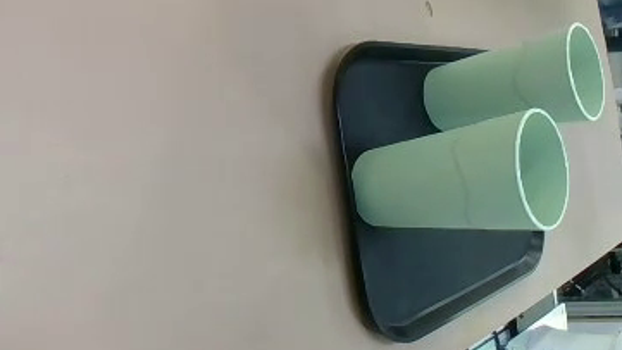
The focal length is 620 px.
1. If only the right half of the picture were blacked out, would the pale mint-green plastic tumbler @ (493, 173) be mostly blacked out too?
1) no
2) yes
2) yes
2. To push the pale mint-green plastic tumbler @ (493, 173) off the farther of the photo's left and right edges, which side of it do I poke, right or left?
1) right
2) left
1) right
